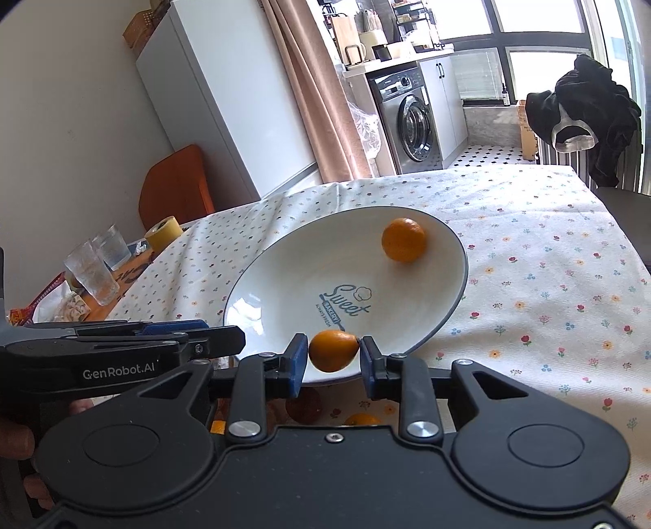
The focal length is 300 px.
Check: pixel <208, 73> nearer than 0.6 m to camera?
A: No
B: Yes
A: No
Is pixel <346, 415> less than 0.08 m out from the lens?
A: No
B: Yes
A: No
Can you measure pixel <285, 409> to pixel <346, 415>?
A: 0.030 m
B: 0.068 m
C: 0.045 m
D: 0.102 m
C: 0.045 m
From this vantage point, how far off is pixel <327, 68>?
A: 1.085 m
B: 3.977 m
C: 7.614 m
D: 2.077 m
A: 1.085 m
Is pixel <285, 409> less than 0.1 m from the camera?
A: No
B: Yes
A: No
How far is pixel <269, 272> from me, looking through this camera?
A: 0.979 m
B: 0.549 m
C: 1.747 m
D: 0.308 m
D: 0.308 m
